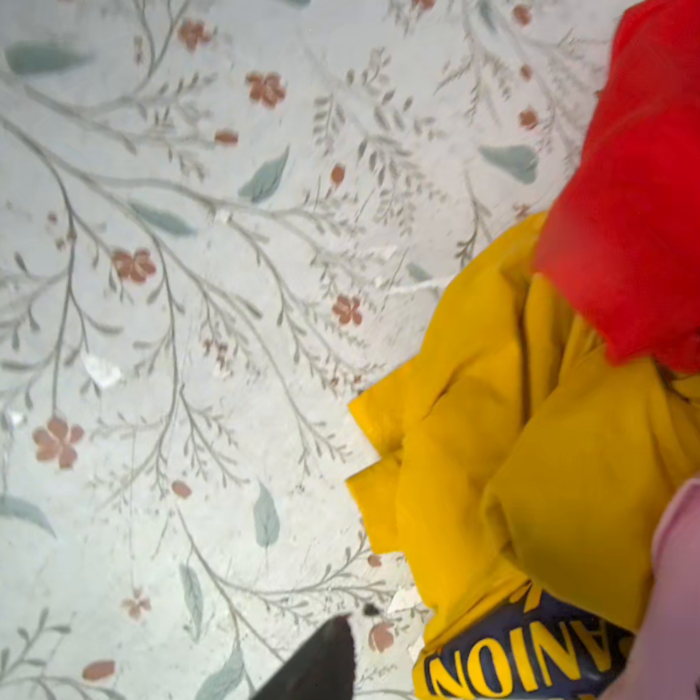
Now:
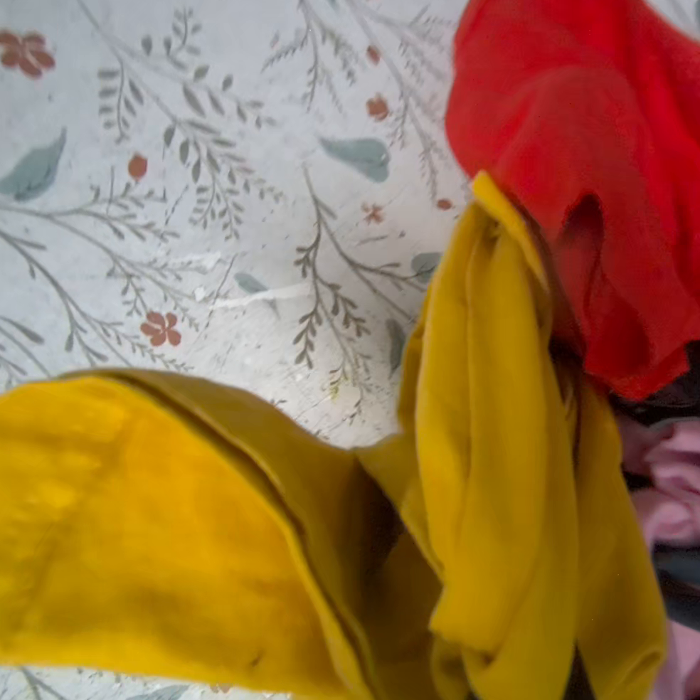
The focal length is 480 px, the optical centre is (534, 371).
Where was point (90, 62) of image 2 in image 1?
[309, 93]
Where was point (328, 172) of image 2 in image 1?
[485, 176]
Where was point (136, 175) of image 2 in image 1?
[336, 181]
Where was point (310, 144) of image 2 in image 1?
[471, 152]
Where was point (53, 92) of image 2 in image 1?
[283, 117]
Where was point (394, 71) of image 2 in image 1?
[543, 86]
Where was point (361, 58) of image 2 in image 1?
[515, 77]
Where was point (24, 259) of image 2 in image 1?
[254, 249]
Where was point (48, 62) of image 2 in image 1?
[281, 94]
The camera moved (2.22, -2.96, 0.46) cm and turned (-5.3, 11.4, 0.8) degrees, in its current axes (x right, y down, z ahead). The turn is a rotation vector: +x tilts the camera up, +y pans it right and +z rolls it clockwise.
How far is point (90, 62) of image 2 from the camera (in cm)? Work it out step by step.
Match in image 1: (309, 93)
Lens distortion: small, but non-square pixels can throw off triangulation
Depth by eye ≈ 18.9 cm
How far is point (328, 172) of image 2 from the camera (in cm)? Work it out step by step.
Match in image 1: (485, 176)
Lens distortion: small, but non-square pixels can throw off triangulation
Depth by eye ≈ 22.8 cm
